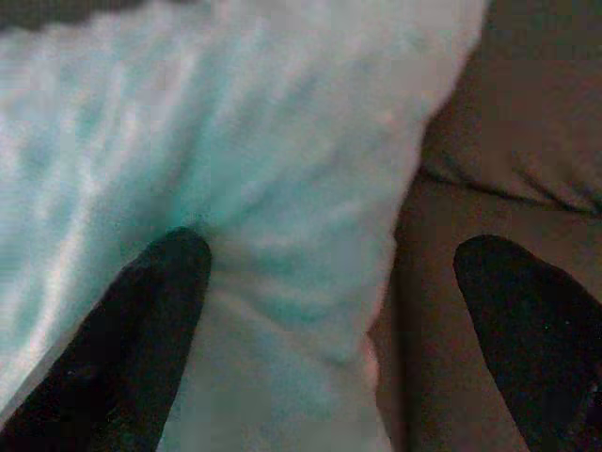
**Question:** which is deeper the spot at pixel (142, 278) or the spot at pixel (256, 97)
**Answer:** Looks like the spot at pixel (256, 97).

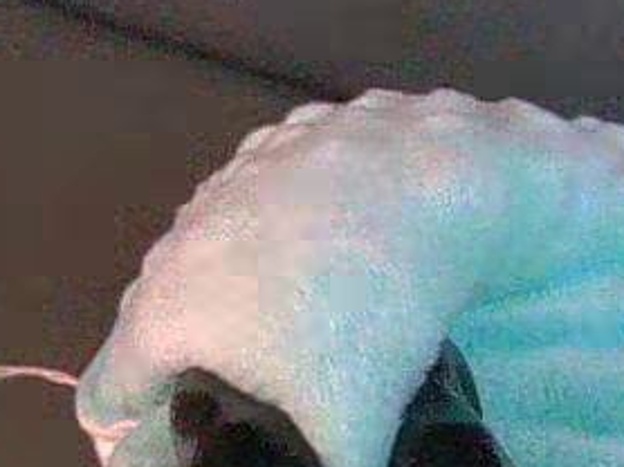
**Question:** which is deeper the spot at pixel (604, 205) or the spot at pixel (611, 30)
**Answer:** Looks like the spot at pixel (611, 30).

